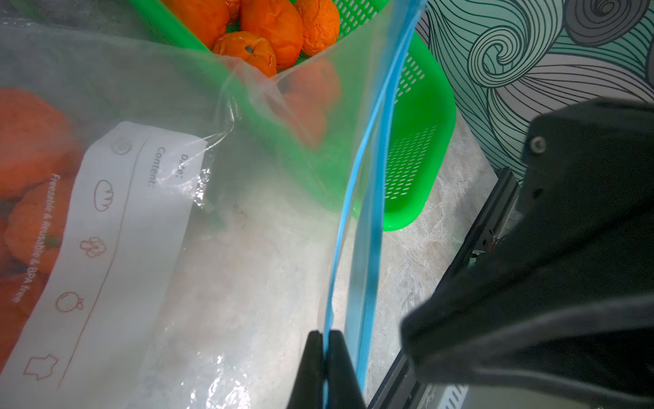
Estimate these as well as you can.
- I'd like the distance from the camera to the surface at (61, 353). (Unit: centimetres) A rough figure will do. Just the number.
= 13
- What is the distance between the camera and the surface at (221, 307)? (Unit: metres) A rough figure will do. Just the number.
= 0.22
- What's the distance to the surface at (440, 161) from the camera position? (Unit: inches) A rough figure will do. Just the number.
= 10
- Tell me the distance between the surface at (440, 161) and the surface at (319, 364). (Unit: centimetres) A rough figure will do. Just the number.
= 26
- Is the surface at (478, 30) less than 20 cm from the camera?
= No.
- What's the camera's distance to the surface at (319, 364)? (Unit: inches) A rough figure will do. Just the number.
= 3
